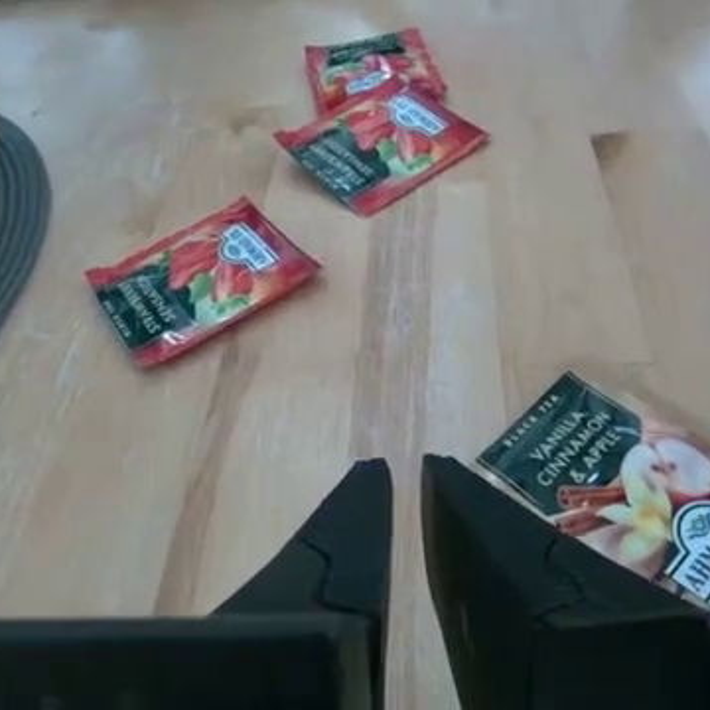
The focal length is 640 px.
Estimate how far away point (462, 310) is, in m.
0.222
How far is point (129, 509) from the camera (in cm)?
18.7
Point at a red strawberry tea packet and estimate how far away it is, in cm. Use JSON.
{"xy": [200, 279], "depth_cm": 24.3}
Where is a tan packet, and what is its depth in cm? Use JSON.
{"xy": [703, 519], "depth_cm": 15.8}
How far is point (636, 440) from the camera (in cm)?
17.6
